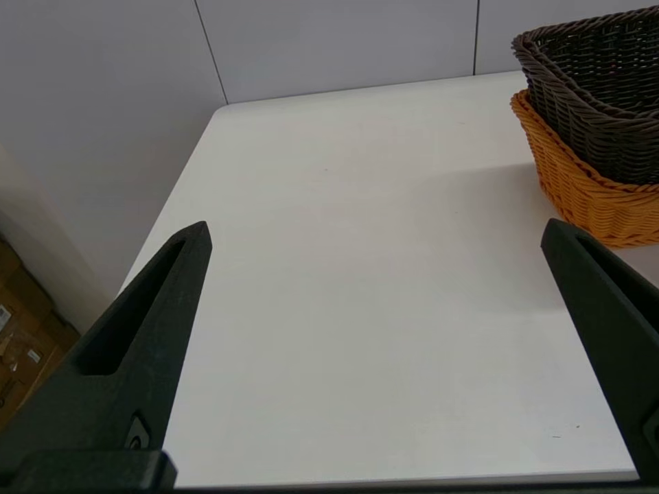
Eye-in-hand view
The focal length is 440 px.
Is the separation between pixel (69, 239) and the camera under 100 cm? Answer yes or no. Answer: yes
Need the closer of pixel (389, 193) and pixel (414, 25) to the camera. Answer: That's pixel (389, 193).
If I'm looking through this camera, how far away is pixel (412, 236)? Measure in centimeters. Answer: I'd say 42.7 cm.
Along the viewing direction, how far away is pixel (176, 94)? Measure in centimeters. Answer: About 67.3 cm.
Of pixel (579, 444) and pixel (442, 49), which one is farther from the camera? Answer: Pixel (442, 49) is more distant.
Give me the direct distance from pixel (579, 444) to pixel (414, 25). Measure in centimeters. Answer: Somewhere around 55.4 cm.
